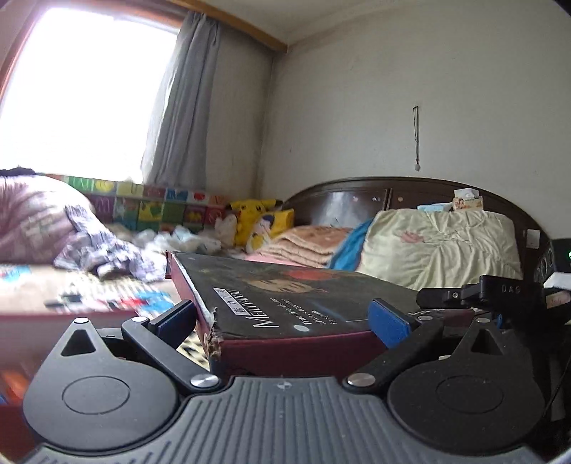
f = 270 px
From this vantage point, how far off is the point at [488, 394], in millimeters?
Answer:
42 millimeters
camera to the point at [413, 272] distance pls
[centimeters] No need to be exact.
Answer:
72 centimeters
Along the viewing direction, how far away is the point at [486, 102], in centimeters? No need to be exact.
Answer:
99 centimeters
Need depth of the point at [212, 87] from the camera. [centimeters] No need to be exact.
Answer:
184 centimeters
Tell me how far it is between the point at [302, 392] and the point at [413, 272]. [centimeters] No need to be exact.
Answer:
76 centimeters
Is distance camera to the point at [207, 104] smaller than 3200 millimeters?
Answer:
yes
